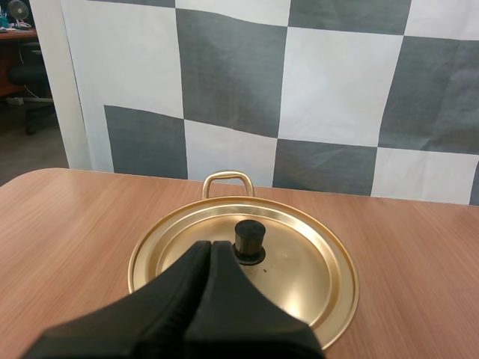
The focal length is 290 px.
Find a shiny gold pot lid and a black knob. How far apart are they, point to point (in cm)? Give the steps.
Shiny gold pot lid: pixel (307, 274), depth ≈ 22.1 cm
Black knob: pixel (250, 231), depth ≈ 21.1 cm
Gap in the image plane ≈ 5.6 cm
Depth gap = 22.1 − 21.1 = 1.0 cm
Total distance = √(gap in the image plane² + depth gap²) = √(5.6² + 1.0²) = 5.7 cm
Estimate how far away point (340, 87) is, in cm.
42.2
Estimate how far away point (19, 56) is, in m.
2.593
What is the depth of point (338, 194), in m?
0.459
